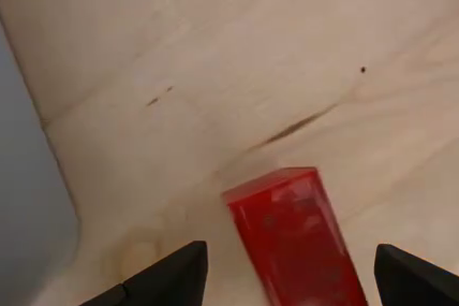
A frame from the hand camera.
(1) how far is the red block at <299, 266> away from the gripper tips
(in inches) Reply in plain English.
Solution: Straight-line range from the fingertips to the red block at <299, 266>: 0.6 inches.
